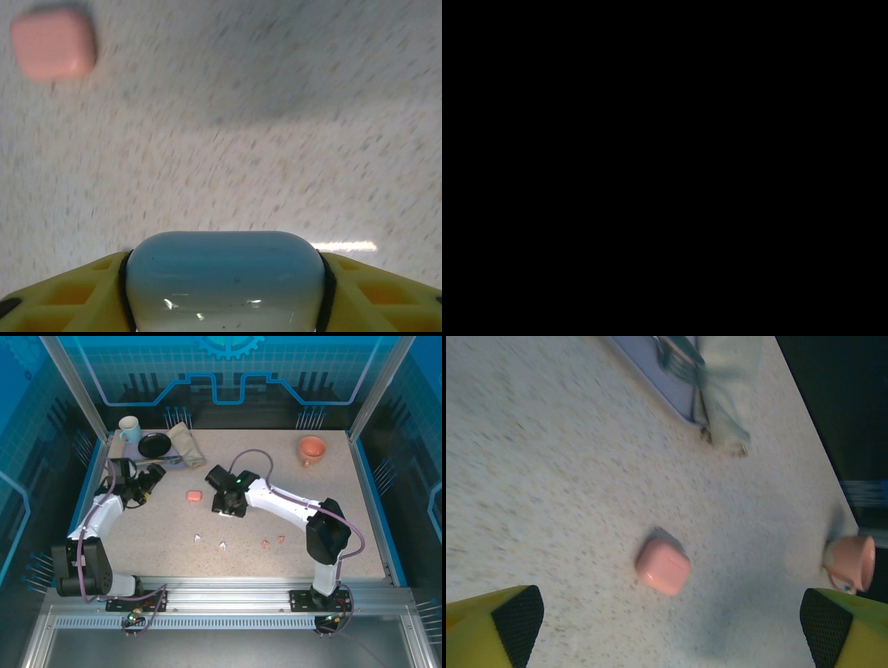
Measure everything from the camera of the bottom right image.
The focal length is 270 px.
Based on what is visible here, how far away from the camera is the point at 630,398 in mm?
241

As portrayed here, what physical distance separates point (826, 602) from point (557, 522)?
181mm

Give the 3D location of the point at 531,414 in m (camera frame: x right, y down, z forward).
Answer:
(-0.095, -0.061, 0.188)

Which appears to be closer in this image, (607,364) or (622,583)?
(607,364)

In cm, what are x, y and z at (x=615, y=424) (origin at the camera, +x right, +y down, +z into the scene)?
(-4.5, -6.7, 23.2)

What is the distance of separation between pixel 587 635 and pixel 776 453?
367mm

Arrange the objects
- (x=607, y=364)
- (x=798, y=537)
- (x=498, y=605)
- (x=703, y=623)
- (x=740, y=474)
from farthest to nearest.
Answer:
1. (x=798, y=537)
2. (x=740, y=474)
3. (x=703, y=623)
4. (x=607, y=364)
5. (x=498, y=605)

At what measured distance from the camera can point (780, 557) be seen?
0.464 m

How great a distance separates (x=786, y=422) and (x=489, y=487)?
435 millimetres

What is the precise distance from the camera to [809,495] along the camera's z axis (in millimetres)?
532

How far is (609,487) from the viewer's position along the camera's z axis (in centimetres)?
23.3

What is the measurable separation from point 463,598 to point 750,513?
1.106 ft

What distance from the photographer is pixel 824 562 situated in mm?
601

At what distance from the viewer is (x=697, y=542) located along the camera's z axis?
1.034ft

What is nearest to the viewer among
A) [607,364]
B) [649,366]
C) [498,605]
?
[498,605]

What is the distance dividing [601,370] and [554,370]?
1.57 inches

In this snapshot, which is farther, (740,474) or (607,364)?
(740,474)

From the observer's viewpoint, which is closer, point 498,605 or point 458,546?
point 498,605

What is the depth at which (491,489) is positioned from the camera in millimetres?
175

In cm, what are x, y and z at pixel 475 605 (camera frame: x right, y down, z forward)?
(-5.4, 2.9, 7.5)

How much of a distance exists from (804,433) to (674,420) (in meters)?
0.338

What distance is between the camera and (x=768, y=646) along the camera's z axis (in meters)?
0.457

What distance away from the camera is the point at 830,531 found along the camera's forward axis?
630 millimetres
